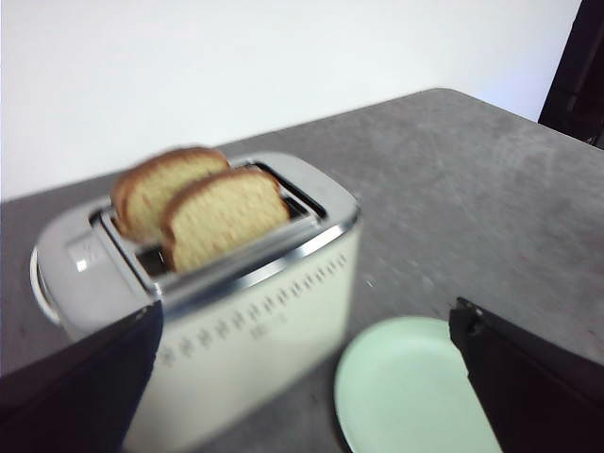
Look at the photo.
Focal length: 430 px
Q: Scanning the photo from its right edge to its left, does the centre come before or after the toaster seen at x=203, y=310?
A: before
Q: As the wrist camera sees it, which direction, right or left, takes the gripper away from contact with the toaster seen at x=203, y=310?
A: right
